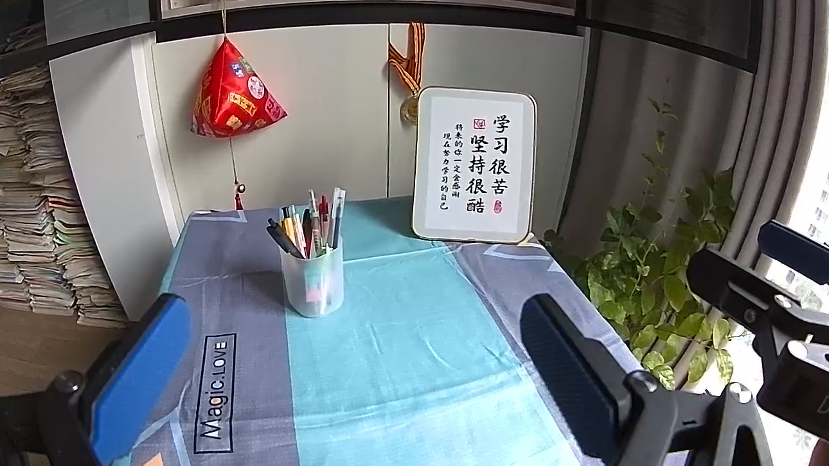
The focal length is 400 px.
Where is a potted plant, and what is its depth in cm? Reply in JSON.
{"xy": [661, 273], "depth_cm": 61.5}
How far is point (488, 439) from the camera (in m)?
0.307
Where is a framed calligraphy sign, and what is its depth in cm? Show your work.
Position in the image: (475, 167)
Endpoints: (471, 242), (479, 90)
Span in pixels = √((479 - 471)² + (242 - 90)²) = 152 px
Physical span ≈ 24.4 cm
Depth = focal length × physical span / span in pixels = 400 × 24.4 / 152 = 64.2 cm
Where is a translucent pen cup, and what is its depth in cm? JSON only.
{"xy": [312, 283], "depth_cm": 44.7}
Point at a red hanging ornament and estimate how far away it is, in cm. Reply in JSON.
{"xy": [237, 99], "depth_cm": 70.0}
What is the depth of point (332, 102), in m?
0.860
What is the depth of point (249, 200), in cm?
93.6
